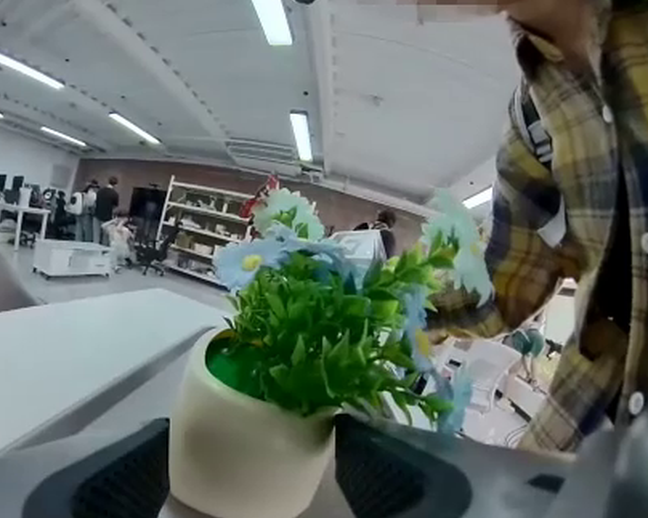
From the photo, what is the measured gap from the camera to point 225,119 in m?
3.614

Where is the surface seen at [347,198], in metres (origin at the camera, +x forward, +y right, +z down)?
(4.868, 0.464, -1.177)

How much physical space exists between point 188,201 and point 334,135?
9.615ft

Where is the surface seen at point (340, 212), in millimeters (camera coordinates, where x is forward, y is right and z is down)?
(4815, 331, -889)

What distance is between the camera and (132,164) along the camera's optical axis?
161.31 inches

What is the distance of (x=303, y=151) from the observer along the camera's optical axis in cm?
357.4

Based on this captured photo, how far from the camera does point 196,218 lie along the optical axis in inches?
169.95

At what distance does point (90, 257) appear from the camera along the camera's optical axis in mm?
2322

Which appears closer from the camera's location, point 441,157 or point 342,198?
point 441,157

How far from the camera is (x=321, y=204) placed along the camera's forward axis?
478.0cm

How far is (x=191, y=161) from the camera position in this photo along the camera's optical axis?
440.1cm

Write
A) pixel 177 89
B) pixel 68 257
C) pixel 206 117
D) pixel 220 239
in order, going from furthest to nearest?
pixel 220 239, pixel 206 117, pixel 177 89, pixel 68 257

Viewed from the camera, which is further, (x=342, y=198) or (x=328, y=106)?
(x=342, y=198)

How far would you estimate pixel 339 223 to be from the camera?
4.781m

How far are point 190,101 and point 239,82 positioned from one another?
2.978 feet

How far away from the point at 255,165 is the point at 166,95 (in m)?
2.064

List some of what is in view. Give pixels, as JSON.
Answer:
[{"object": "cream pot", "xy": [249, 454]}]

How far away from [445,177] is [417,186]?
2.325 ft
